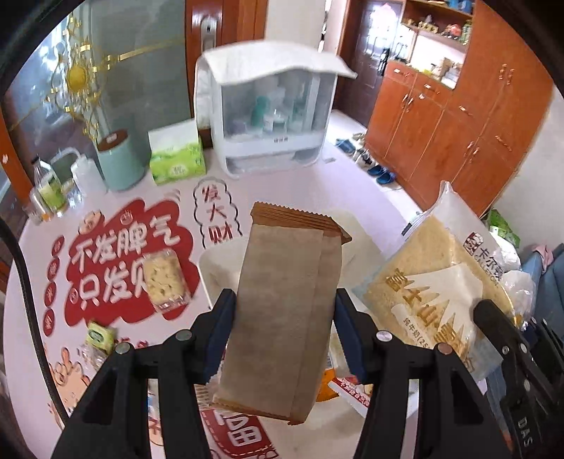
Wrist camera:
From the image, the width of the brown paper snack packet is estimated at 5 cm.
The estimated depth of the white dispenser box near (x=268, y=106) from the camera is 37 cm.
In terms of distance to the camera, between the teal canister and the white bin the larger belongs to the teal canister.
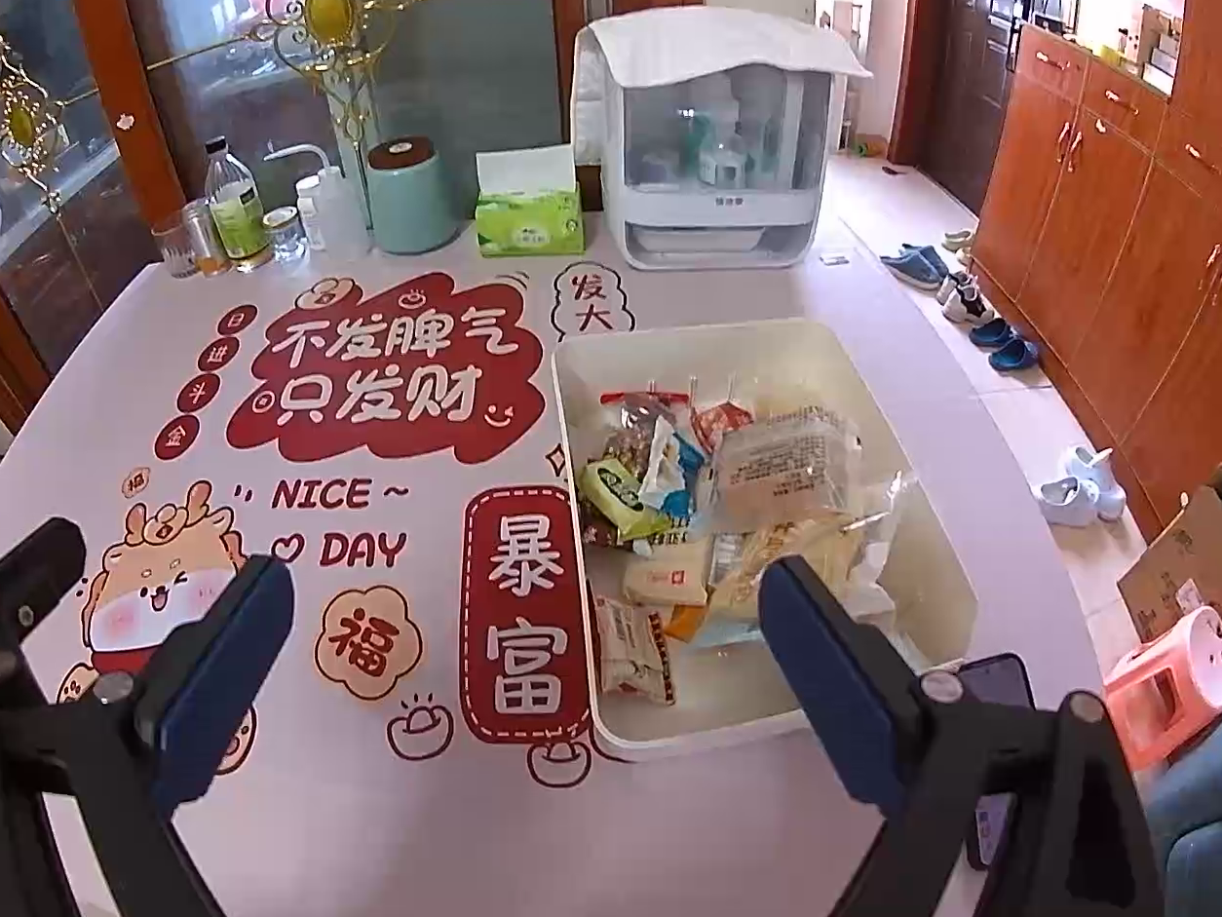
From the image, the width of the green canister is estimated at 11 cm.
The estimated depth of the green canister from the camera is 71 cm.
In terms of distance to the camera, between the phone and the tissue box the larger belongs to the tissue box.
